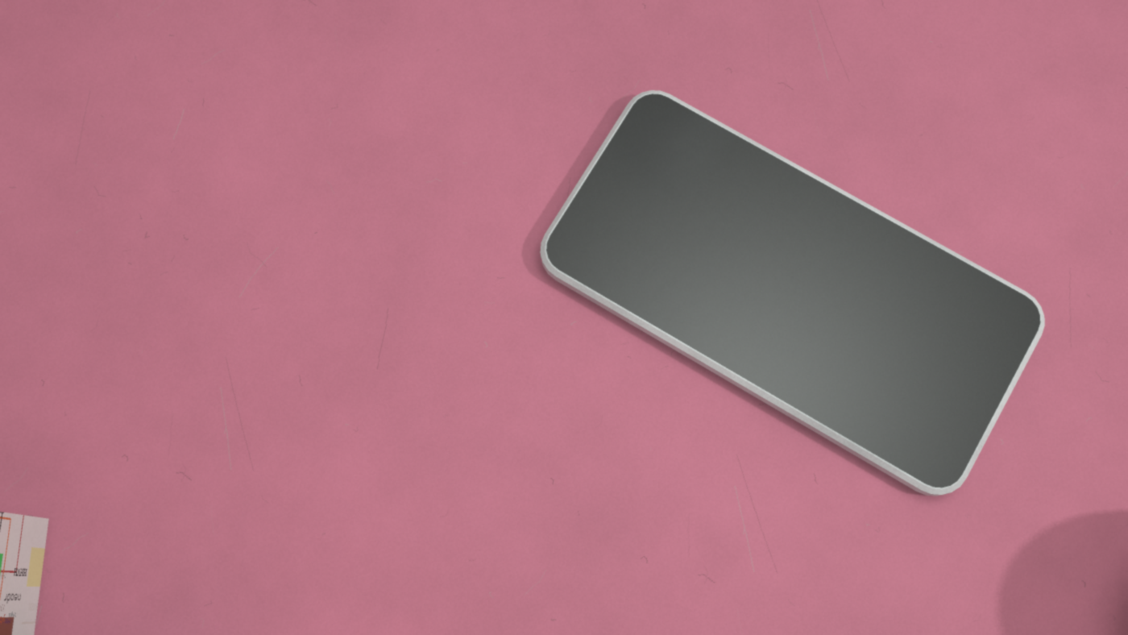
Give the depth of the phone near (794, 292) relative to the camera. Give it in mm. 377 millimetres
distance from camera to the point at (106, 110)? Give it in mm. 401 millimetres
Using depth, how far is the point at (1022, 459) from the phone near (794, 292)? Give it in mm. 89 millimetres
Work out how far the point at (106, 110) is from the point at (508, 134). Give it in mm. 138 millimetres
Depth to the point at (935, 343), please. Give it in mm. 373 millimetres
How far is the point at (1022, 459) from me, looking through this camera? Give it in mm. 372 millimetres
